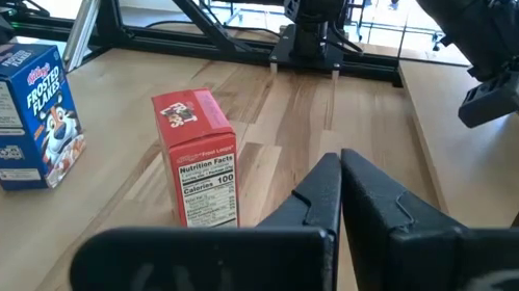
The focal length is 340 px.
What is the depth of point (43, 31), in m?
0.636
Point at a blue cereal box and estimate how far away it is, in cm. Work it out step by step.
Pixel: (25, 121)
Edges: (1, 46), (44, 187)
Size in the image = √((44 - 1)² + (187 - 46)²) = 147 px
True size ≈ 13.1 cm
Distance = focal length × true size / size in the image = 340 × 13.1 / 147 = 30.3 cm
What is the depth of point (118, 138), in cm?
39.1
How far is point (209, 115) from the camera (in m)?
0.232
